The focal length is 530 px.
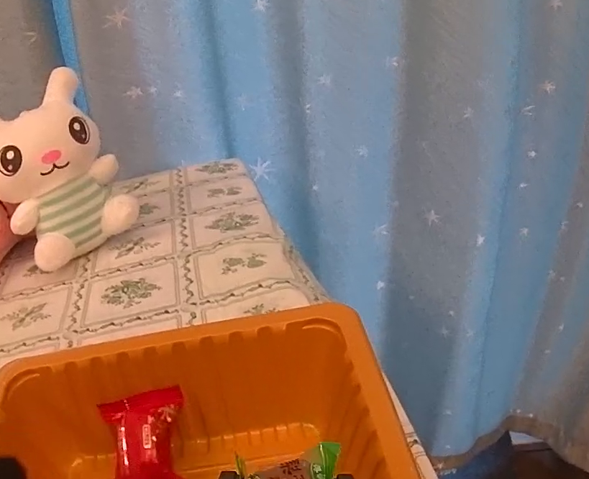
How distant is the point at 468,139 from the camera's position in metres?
0.714

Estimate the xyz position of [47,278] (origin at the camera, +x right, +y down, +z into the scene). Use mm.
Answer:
(-245, 30, 498)

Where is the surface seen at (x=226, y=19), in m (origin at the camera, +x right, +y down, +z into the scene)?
(-0.085, -0.294, 0.669)

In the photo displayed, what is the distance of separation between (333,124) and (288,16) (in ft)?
0.550

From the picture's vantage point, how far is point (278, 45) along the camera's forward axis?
703 mm

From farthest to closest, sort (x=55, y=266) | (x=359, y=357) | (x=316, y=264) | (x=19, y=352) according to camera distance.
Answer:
1. (x=316, y=264)
2. (x=55, y=266)
3. (x=19, y=352)
4. (x=359, y=357)

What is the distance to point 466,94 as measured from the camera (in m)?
0.683

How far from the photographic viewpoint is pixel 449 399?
0.947m

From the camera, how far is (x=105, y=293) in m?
0.461

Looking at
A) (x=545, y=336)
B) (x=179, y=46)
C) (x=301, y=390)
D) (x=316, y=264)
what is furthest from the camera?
(x=545, y=336)

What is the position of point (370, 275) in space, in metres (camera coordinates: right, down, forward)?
(0.122, 0.056, 0.871)

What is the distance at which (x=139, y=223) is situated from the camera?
1.897 ft

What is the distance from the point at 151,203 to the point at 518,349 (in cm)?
74.1

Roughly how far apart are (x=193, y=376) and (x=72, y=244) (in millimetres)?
266

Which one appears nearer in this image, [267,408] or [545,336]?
[267,408]

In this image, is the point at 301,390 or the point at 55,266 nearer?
the point at 301,390

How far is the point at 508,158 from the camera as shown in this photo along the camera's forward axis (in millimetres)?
736

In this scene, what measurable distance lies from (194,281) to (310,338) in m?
0.184

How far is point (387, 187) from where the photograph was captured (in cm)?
80.4

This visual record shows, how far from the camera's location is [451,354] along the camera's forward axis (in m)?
0.895

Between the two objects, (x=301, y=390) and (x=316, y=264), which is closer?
(x=301, y=390)

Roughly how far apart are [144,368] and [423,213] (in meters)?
0.589

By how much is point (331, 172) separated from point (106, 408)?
1.838ft
